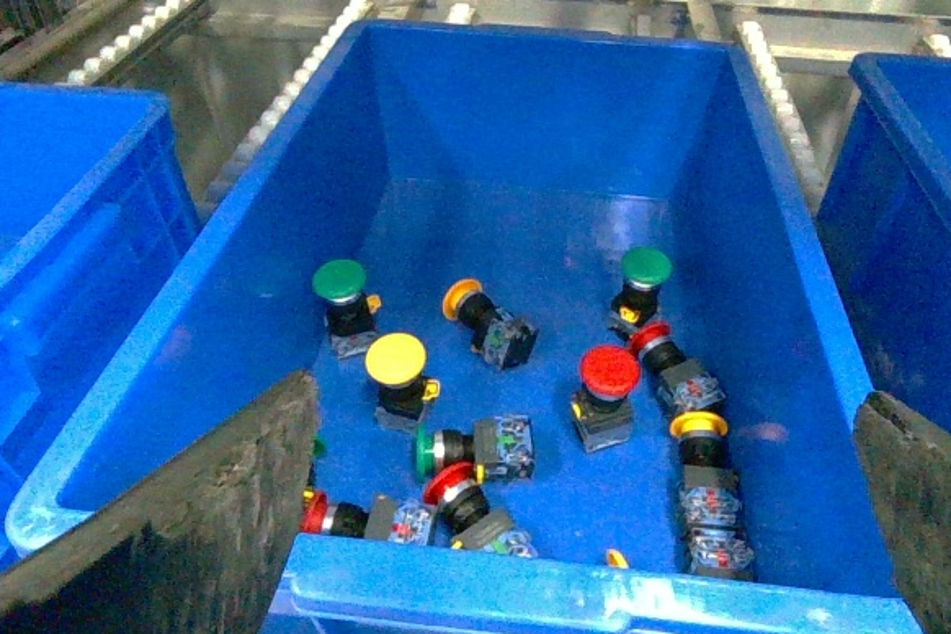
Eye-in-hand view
In the image, the sideways direction toward the red cap at x=611, y=373 for the gripper is right.
The red cap at x=611, y=373, compared to the box at x=100, y=226, appears on the right side in the image.
In the photo, the red cap at x=611, y=373 appears, relative to the yellow cap at x=397, y=357, more to the right.
For the box at x=100, y=226 versus the yellow cap at x=397, y=357 in the camera frame, the vertical direction is up.
Vertical direction of the red cap at x=611, y=373 from the box at x=100, y=226 in the frame: down
